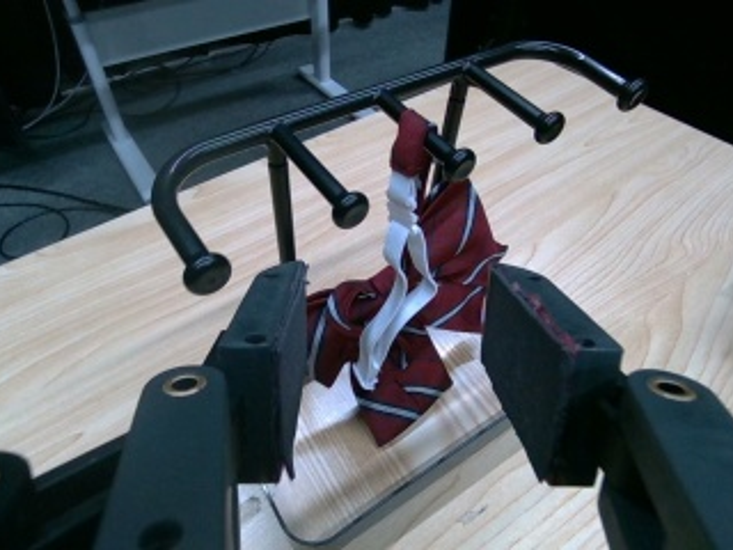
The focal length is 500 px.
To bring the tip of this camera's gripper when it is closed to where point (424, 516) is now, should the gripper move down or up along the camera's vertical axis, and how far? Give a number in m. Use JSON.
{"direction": "down", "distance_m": 0.123}

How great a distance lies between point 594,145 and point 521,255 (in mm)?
188

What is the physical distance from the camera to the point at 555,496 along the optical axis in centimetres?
27.8

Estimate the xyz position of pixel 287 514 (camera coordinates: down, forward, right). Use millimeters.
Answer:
(126, 259, -42)

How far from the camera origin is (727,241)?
0.418 metres

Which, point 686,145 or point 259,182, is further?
point 686,145

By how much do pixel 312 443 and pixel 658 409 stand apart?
0.797 feet

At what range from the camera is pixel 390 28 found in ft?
7.144

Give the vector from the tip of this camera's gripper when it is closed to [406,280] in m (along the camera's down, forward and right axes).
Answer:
(-0.005, 0.117, 0.013)

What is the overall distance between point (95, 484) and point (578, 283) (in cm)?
37.6

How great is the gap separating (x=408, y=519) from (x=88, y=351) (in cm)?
23.4

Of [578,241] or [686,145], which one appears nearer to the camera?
[578,241]

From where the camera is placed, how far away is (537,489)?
0.281 metres

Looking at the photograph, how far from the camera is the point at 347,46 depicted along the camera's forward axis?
80.55 inches

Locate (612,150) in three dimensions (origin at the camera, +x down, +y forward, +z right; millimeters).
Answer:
(-124, 501, 244)

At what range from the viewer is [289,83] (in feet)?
5.990

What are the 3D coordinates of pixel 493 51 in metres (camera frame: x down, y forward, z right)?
(-0.097, 0.216, 0.055)

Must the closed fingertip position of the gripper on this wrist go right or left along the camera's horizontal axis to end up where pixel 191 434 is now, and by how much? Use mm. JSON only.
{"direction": "left", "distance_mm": 26}

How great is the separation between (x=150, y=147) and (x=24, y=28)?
19.75 inches

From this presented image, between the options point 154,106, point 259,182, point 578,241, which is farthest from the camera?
point 154,106

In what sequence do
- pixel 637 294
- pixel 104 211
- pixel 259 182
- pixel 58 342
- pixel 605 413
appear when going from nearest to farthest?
pixel 605 413
pixel 58 342
pixel 637 294
pixel 259 182
pixel 104 211

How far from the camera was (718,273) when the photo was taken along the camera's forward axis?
0.394 m

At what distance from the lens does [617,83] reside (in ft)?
0.668

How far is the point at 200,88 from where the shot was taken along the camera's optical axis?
178.3cm

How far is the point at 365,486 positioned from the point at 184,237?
7.42 inches

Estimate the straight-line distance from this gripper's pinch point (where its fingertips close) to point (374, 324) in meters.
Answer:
0.116
